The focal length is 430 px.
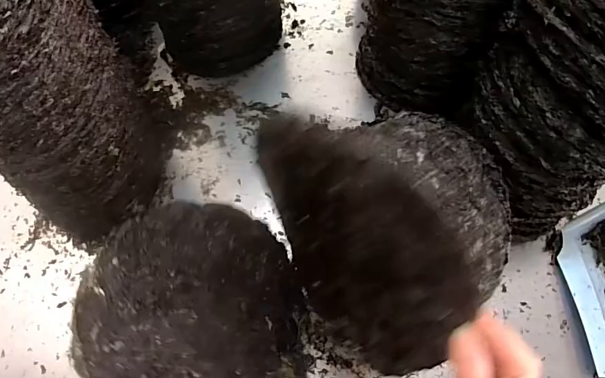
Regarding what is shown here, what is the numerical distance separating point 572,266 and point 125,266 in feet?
1.779

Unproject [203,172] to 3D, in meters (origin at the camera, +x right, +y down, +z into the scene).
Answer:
(-0.136, -0.023, 0.574)

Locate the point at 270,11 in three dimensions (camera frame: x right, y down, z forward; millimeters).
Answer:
(-44, -270, 603)

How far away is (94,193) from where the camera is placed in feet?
1.453

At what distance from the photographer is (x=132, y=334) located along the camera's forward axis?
254 millimetres

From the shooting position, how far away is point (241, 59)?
624mm

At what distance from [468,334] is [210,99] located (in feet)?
1.690

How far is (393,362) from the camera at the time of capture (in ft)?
0.899

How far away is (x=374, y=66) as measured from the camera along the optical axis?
59.3cm

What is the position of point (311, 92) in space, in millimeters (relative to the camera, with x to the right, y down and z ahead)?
(14, -145, 629)

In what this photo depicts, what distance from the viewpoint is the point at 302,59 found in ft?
2.154

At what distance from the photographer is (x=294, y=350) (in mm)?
330

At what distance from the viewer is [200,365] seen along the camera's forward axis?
0.898 ft

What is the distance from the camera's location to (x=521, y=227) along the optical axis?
50.4 centimetres
